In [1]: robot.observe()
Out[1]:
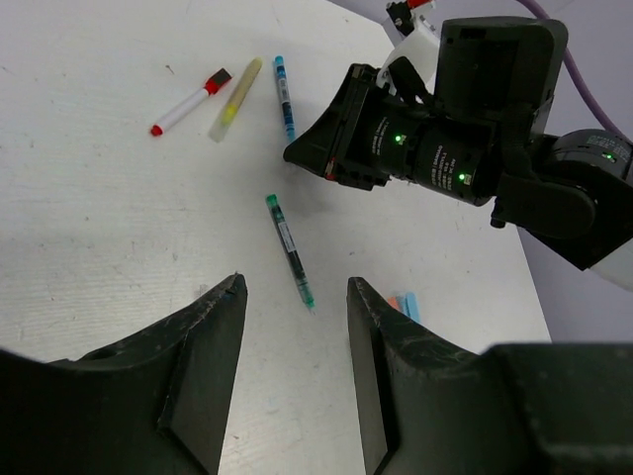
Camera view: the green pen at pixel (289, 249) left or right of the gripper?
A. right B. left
B
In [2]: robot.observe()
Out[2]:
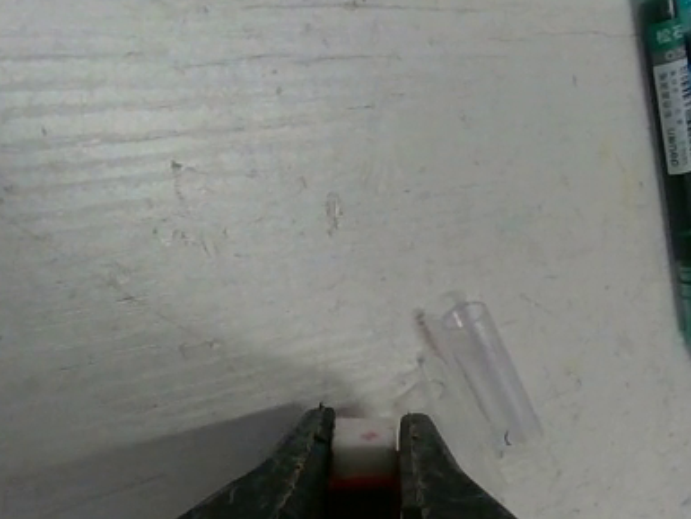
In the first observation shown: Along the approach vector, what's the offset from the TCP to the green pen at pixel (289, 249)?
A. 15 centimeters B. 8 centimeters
A
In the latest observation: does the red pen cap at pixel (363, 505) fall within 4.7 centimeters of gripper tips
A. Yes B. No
A
